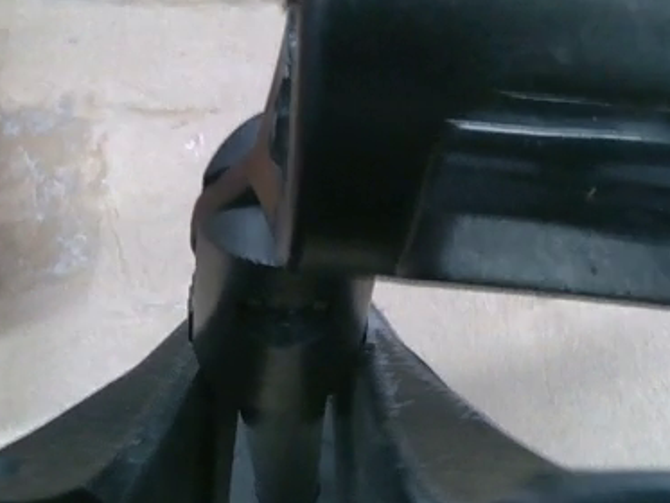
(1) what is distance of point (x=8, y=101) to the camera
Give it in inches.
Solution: 11
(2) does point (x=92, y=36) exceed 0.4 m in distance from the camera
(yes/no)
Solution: no
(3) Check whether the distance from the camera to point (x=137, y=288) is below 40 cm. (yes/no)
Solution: yes
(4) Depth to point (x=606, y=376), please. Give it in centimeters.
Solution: 25
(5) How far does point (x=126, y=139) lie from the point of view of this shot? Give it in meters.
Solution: 0.28
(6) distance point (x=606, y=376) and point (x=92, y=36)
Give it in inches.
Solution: 9
